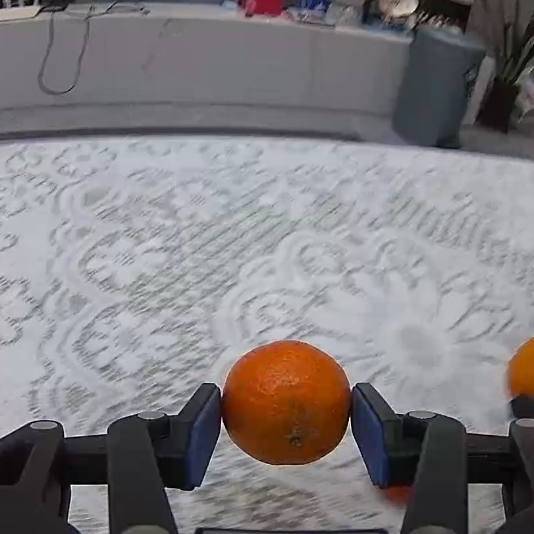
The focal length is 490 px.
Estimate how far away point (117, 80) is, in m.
1.437
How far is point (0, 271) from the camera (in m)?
0.291
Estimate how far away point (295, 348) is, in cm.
15.0
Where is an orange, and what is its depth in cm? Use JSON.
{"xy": [286, 396], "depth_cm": 13.8}
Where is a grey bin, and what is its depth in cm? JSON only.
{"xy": [444, 60], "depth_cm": 144.8}
